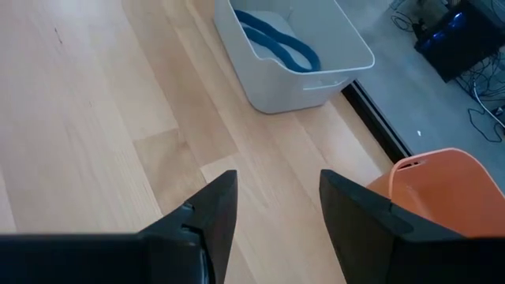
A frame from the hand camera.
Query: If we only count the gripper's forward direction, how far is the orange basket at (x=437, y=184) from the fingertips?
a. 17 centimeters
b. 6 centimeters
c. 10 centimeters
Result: a
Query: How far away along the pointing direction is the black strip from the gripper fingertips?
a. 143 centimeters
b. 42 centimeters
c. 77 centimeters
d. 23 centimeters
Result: d
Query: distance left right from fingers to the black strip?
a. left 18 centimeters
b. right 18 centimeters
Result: b
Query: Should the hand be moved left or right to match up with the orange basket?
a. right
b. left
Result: a
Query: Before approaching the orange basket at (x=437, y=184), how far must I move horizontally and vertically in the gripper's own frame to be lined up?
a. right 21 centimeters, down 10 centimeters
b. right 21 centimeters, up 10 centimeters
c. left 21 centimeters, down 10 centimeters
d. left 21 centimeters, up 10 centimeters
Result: a
